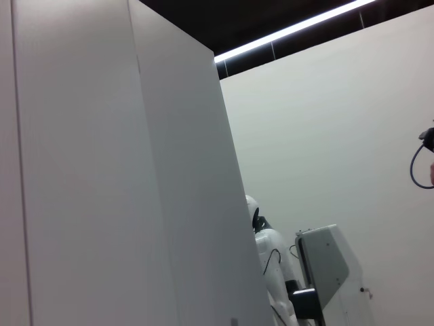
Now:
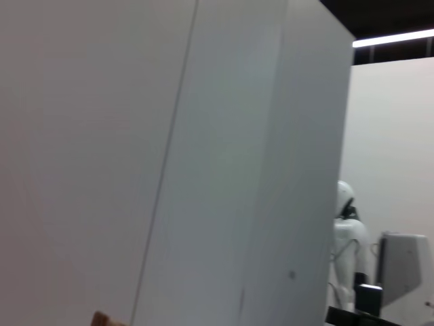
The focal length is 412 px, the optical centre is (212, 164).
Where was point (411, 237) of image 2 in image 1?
[324, 229]
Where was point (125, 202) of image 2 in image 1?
out of view
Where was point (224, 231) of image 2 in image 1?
[143, 312]
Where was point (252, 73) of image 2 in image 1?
[120, 109]
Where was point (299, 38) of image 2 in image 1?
[161, 60]
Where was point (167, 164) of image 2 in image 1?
[36, 259]
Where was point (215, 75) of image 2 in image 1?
[73, 122]
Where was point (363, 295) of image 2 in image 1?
[301, 302]
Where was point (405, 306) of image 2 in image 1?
[342, 299]
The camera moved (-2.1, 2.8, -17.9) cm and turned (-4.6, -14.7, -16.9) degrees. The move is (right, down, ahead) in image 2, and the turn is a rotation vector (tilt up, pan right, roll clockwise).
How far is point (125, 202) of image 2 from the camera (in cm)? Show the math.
Match in image 1: out of view, so can't triangulate
Estimated depth: about 69.4 cm
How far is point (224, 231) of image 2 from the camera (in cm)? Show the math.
Match in image 1: (143, 312)
Lens distortion: small
Corrected for the turn = (143, 312) rotated by (4.6, 14.7, 16.9) degrees = (215, 263)
Shift in y = 263 - 231 = 32 px
Pixels from centre = 263 - 164 = 99 px
Depth = (focal length * move down - pixels from centre * move ahead) / shift = (412 * 2.8 - 99 * (-17.9)) / 32 = (1153.6 - (-1772.1)) / 32 = 2925.7 / 32 = 91.4 cm
